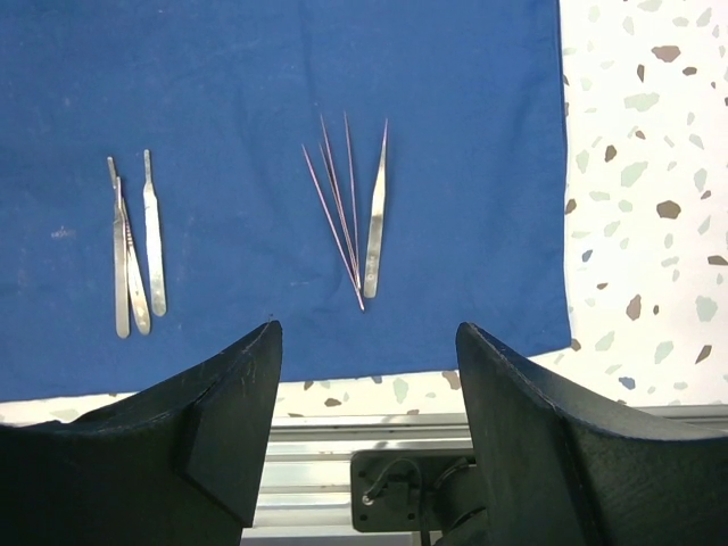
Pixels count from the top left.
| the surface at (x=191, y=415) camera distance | 8 cm. |
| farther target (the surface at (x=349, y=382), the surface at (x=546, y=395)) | The surface at (x=349, y=382). |
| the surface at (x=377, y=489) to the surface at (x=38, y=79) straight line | 40 cm. |
